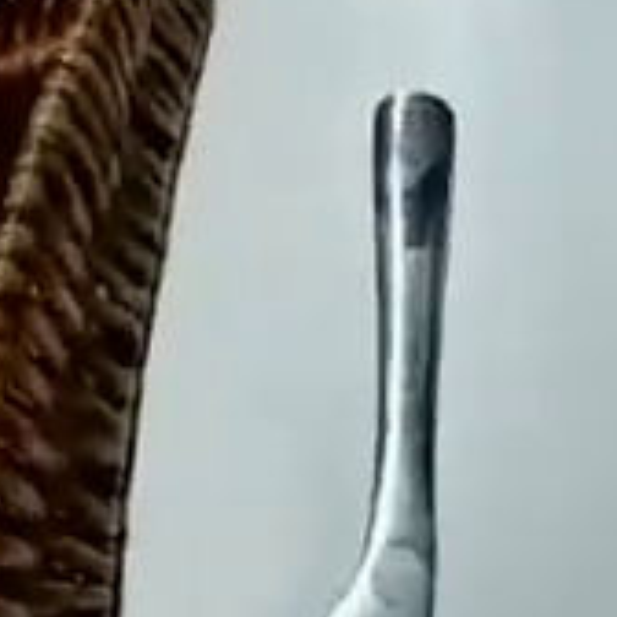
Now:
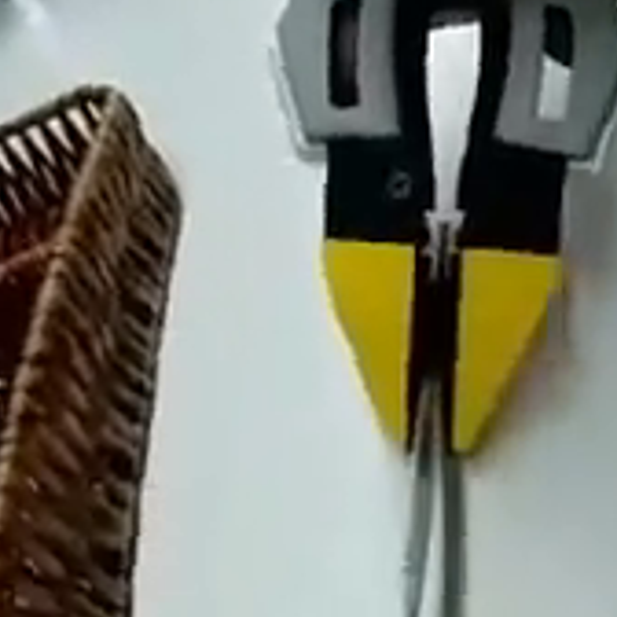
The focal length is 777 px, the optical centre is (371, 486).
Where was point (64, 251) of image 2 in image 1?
[71, 57]
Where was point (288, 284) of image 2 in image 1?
[351, 126]
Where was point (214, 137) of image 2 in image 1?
out of view
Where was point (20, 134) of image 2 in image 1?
out of view
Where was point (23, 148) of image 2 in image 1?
out of view
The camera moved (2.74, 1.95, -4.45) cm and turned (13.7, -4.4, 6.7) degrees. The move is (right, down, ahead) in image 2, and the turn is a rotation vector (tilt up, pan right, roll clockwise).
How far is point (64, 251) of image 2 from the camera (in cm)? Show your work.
Match in image 1: (71, 57)
Lens distortion: too large to triangulate
Depth ≈ 19.0 cm
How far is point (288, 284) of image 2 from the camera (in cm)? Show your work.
Match in image 1: (351, 126)
Lens distortion: too large to triangulate
Depth ≈ 23.5 cm
